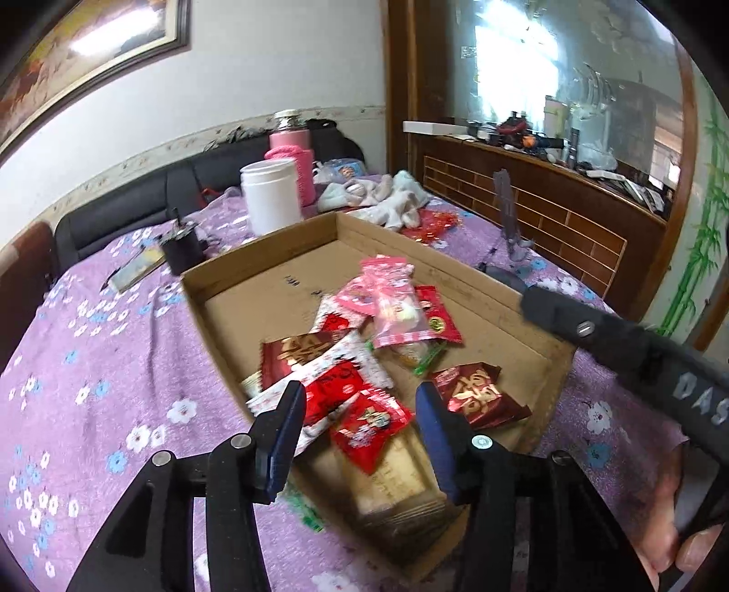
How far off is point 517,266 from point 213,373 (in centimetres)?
33.9

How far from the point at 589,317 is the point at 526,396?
0.374 ft

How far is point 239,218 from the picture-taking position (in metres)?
0.446

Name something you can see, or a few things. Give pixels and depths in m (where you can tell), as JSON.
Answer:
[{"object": "pink-sleeved bottle", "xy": [293, 155]}, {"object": "dark red foil packet", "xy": [479, 395], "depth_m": 0.149}, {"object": "white jar", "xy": [271, 196], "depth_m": 0.355}, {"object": "small black container", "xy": [182, 247], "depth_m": 0.311}, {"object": "shallow cardboard box", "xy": [254, 273], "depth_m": 0.297}]

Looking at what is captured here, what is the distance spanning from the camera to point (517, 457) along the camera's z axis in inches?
2.58

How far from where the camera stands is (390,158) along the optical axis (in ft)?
4.808

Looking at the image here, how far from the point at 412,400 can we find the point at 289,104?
172.9 centimetres

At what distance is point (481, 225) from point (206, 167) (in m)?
1.332

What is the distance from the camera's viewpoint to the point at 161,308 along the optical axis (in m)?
0.266

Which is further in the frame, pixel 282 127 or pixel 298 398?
pixel 282 127

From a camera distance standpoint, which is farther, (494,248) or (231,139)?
(231,139)

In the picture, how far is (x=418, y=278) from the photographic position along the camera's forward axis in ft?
0.917

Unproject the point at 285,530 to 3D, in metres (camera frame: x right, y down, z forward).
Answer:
(-0.041, 0.119, 0.116)

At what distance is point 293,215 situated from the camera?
39.0 cm

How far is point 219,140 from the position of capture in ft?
3.908

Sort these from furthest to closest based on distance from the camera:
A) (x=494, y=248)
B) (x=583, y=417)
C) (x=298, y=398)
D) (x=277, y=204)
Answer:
(x=277, y=204)
(x=494, y=248)
(x=583, y=417)
(x=298, y=398)

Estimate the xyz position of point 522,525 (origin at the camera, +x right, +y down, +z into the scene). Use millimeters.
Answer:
(93, 121, 105)

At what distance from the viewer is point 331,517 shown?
0.098 meters
